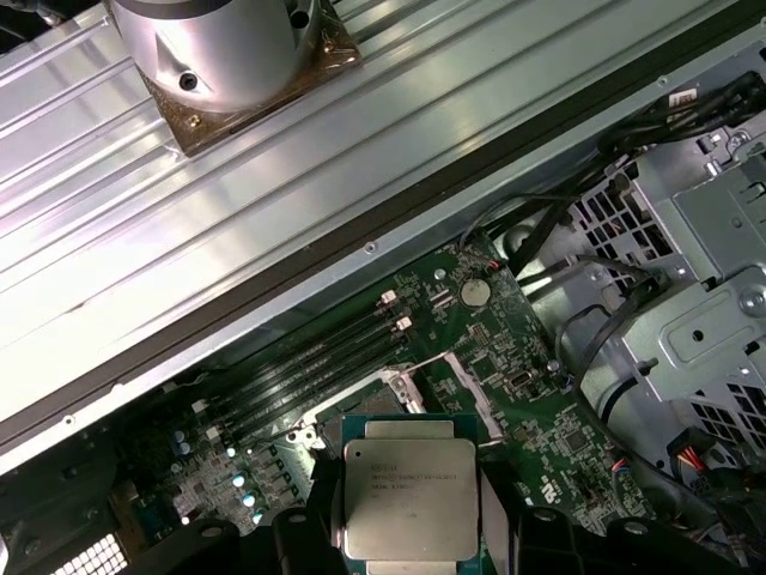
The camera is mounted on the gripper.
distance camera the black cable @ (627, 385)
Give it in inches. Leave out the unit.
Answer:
13.0
